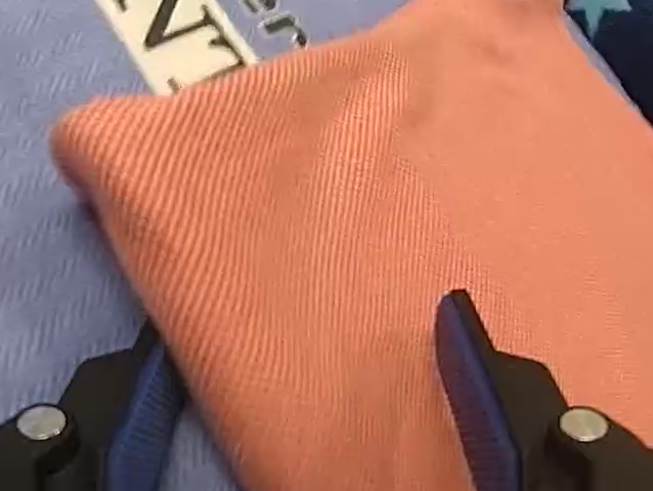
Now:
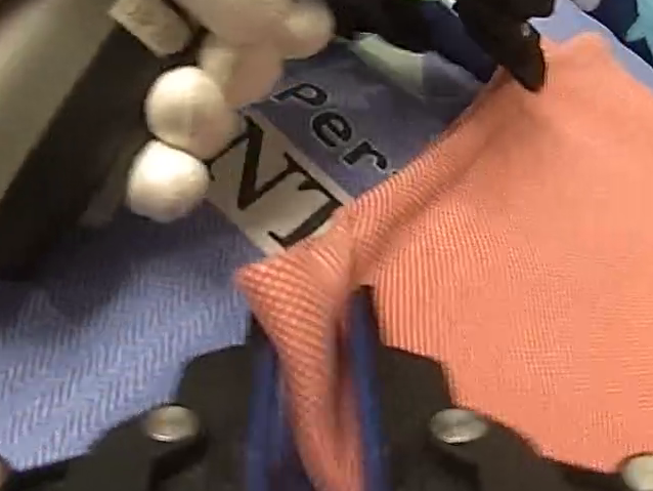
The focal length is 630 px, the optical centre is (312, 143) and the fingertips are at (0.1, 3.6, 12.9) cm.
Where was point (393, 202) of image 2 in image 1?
[305, 80]
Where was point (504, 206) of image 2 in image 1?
[413, 109]
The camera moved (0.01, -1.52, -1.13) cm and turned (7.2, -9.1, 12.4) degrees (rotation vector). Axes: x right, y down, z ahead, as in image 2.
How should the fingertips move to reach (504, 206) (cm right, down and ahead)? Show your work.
Match in image 1: (413, 109)
Lens distortion: small
Corrected for the turn = (413, 109) rotated by (-7.2, 9.1, -12.4) degrees = (517, 155)
Shift in y = 155 − 206 = -51 px
Pixels from centre = 155 − 143 = 12 px
Depth = (focal length × move down − pixels from centre × move ahead) ÷ shift = (630 × (-1.52) − 12 × (-1.13)) ÷ (-51) = (-957.6 − (-13.56)) ÷ (-51) = -944.04 ÷ (-51) = 18.5 cm
Right of the camera ≈ 5.8 cm
Down from the camera ≈ 1.9 cm
Offset = (right, down, depth) − fingertips = (5.8, 1.9, 18.5) − (0.1, 3.6, 12.9) = (5.7, -1.7, 5.6) cm
Between the fingers? no
